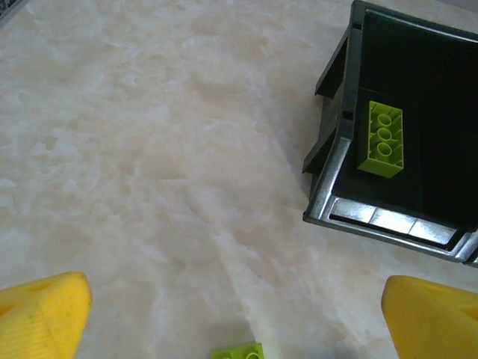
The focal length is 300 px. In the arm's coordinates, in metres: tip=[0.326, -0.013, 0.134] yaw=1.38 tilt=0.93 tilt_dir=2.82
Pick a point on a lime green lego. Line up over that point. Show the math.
Lime green lego: pixel (381, 134)
Spot straight below the gripper: (206, 310)
Offset right in the image ≈ 0.146 m
Offset up in the image ≈ 0.143 m
Image right, in the arm's axes = (cos(yaw), sin(yaw)) = (cos(1.38), sin(1.38)) = (0.190, 0.982)
Image up, in the arm's axes = (-sin(yaw), cos(yaw)) = (-0.982, 0.190)
Move = offset right × image right + offset up × image up = 0.146 × (0.190, 0.982) + 0.143 × (-0.982, 0.190) = (-0.113, 0.171) m
Target = tip + move = (0.326, -0.013) + (-0.113, 0.171) = (0.213, 0.158) m
Distance to move = √((-0.113)² + 0.171²) = 0.205 m
Lined up before moving (within 0.02 m)? 0.205 ≥ 0.02, so no
